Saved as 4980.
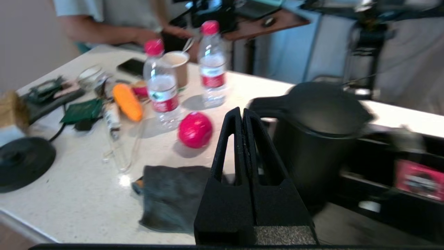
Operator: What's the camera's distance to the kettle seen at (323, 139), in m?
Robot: 0.295
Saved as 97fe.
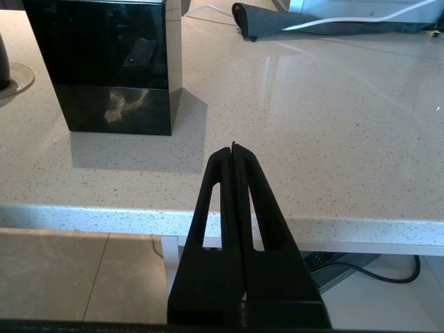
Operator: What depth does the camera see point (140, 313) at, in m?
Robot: 1.042
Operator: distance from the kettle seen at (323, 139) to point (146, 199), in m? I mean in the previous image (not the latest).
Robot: 0.316
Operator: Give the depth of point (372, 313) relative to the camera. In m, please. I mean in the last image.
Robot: 1.029
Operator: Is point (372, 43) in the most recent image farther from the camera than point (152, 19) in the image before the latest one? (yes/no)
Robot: No
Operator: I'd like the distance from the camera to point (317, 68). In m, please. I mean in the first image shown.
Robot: 1.838
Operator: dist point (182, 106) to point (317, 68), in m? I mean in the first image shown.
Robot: 1.571
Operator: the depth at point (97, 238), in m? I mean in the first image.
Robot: 0.379
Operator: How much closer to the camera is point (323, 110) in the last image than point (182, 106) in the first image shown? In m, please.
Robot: 0.211
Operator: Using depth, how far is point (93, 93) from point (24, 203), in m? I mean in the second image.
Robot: 0.132
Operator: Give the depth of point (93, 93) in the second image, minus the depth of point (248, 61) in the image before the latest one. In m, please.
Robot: -1.286
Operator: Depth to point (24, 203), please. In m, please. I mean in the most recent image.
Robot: 0.267
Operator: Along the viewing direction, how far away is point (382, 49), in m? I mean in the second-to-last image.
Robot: 1.267
